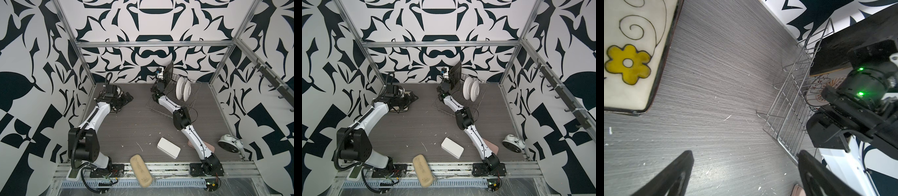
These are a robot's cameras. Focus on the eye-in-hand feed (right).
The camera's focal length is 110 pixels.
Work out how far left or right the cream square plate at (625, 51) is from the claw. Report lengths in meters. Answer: For the cream square plate at (625, 51): 0.161 m left.
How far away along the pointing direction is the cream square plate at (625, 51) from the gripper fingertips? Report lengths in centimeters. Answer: That'd be 10.0 cm.
